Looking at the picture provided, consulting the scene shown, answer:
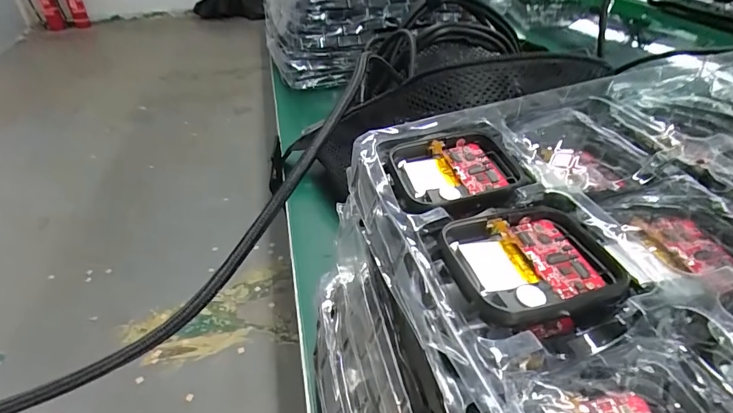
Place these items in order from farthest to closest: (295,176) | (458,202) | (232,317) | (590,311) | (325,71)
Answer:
(232,317) → (325,71) → (295,176) → (458,202) → (590,311)

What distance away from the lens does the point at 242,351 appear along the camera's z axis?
1070 millimetres

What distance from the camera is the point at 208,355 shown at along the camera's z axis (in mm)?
1064

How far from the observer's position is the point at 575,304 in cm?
10.7

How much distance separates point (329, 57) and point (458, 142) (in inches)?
15.83

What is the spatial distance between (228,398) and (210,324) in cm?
21.7

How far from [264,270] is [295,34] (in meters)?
0.89

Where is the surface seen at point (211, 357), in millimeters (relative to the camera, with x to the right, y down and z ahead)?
(-384, 374, 1061)

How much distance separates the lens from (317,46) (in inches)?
20.39

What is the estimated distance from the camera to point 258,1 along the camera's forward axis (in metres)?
2.54

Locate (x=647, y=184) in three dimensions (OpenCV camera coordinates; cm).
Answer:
(10.0, -0.8, 15.2)

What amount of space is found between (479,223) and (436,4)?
12.56 inches

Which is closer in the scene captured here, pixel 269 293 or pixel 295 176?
pixel 295 176

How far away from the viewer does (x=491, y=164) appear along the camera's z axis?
16.1 centimetres

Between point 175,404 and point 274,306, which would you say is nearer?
point 175,404

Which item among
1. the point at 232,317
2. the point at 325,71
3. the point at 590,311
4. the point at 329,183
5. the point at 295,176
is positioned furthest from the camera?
the point at 232,317

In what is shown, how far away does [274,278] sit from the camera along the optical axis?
124.4 centimetres

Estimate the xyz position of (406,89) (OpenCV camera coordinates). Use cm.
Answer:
(2.9, -8.5, 31.2)

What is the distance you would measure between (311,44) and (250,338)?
2.694 ft

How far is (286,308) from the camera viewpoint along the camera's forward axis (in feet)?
3.79

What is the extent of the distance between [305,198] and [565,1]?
1251 mm

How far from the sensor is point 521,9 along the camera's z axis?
1.29 metres

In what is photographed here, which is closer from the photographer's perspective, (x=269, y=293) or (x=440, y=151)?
(x=440, y=151)
